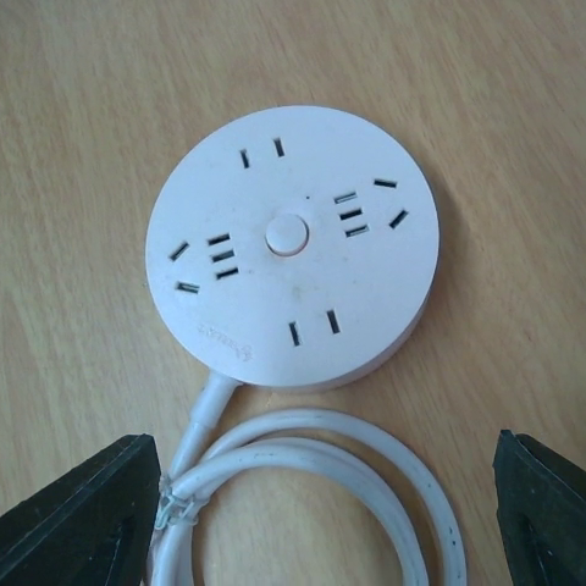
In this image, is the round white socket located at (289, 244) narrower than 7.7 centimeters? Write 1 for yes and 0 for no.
0
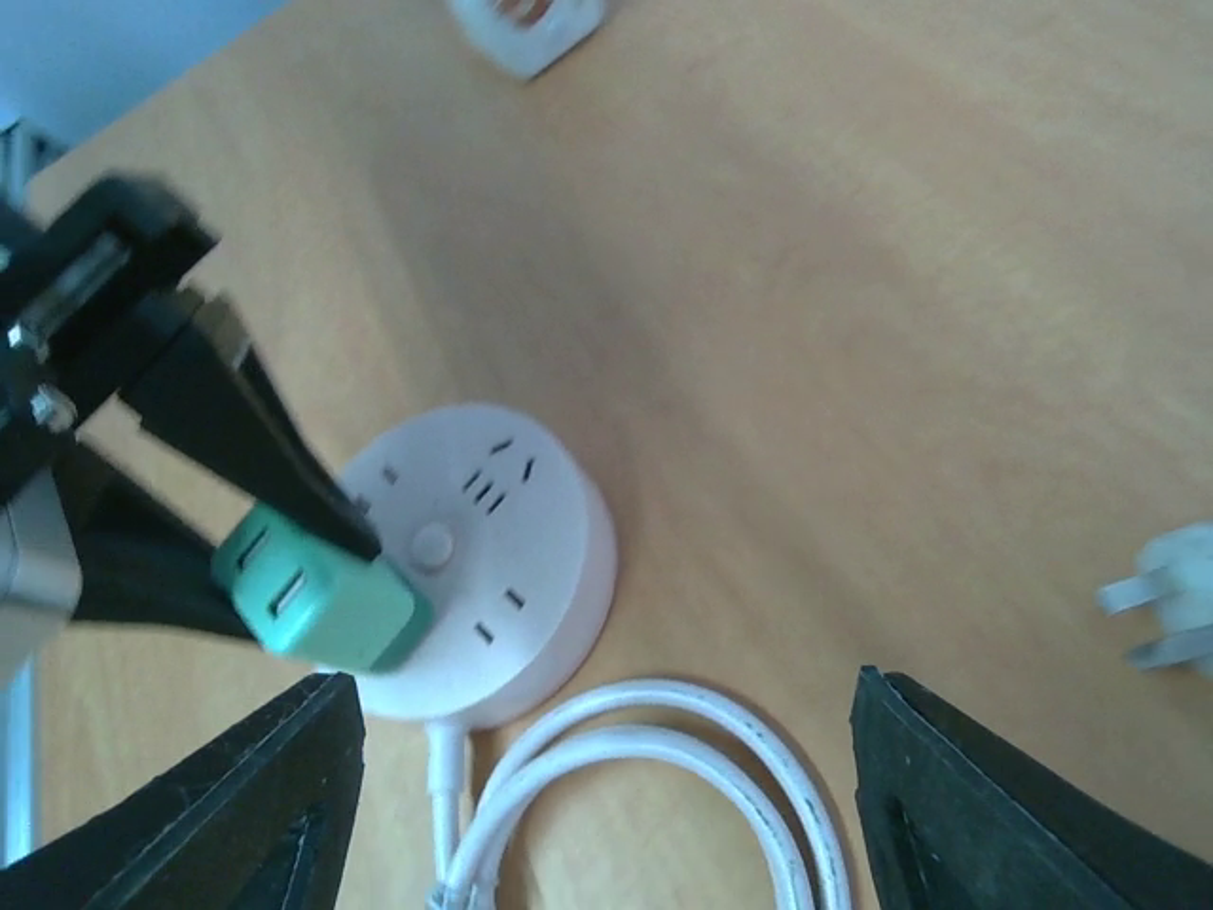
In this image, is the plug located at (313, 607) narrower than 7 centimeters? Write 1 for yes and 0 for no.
1
